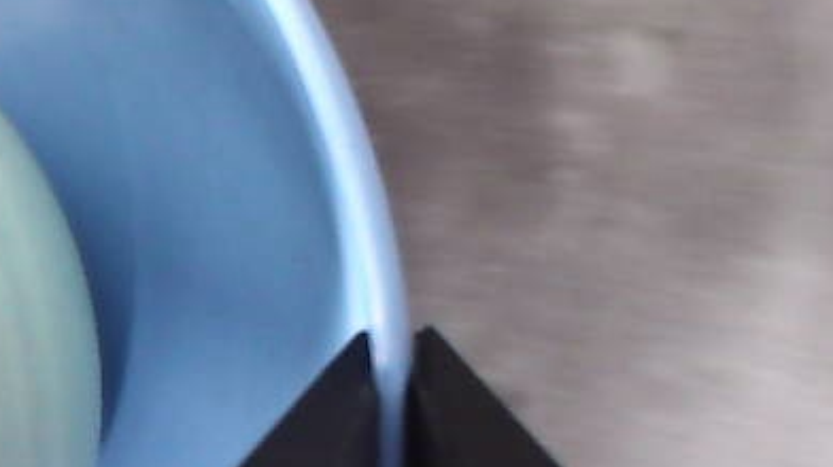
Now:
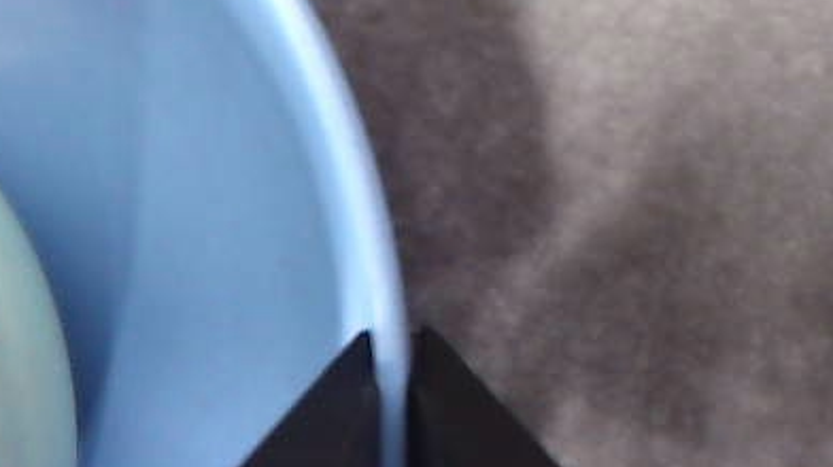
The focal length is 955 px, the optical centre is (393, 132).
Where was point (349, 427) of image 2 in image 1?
on the gripper
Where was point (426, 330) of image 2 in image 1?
on the gripper
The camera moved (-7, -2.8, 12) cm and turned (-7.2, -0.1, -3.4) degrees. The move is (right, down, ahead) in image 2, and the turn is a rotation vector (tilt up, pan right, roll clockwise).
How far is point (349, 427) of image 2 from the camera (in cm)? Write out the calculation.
Same point in image 1: it moves with the camera, so can't triangulate
Estimated depth ≈ 9.4 cm
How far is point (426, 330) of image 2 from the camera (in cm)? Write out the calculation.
Same point in image 1: it moves with the camera, so can't triangulate
Estimated depth ≈ 12.4 cm
